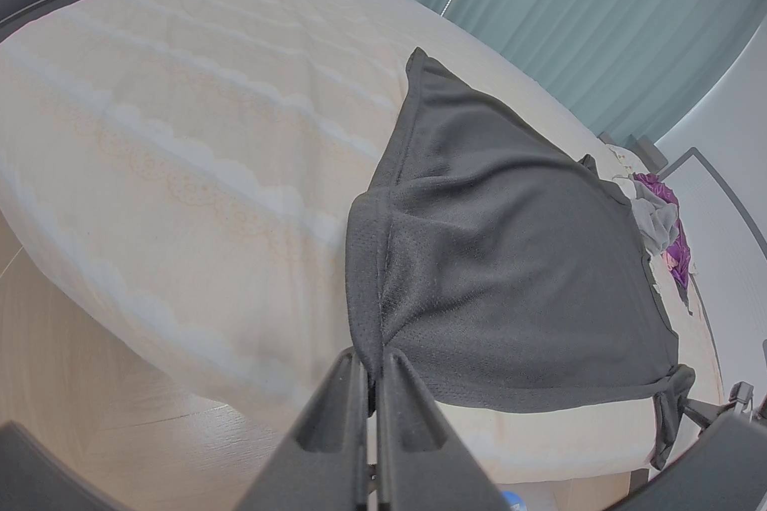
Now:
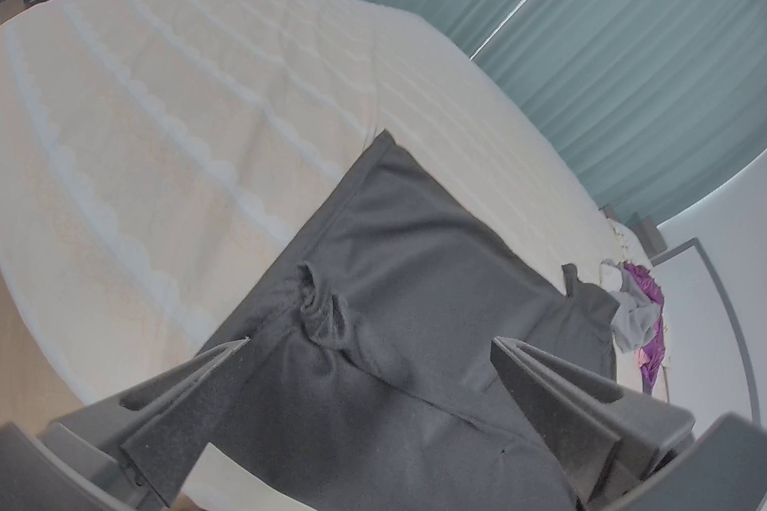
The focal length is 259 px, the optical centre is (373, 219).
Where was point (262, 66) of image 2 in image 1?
[285, 31]
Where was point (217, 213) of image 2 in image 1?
[307, 134]
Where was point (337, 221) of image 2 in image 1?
[408, 134]
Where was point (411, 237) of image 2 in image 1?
[467, 144]
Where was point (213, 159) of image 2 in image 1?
[284, 96]
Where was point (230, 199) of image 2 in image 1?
[313, 123]
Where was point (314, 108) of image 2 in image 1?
[345, 57]
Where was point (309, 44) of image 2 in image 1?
[313, 13]
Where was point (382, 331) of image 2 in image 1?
[479, 214]
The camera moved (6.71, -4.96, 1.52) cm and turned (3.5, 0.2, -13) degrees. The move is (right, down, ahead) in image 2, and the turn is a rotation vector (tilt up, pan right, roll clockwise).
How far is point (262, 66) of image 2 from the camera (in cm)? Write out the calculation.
Match in image 1: (285, 31)
Lens distortion: too large to triangulate
Depth ~ 24.0 cm
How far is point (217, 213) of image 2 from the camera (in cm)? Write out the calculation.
Match in image 1: (307, 134)
Lens distortion: too large to triangulate
Depth ~ 14.8 cm
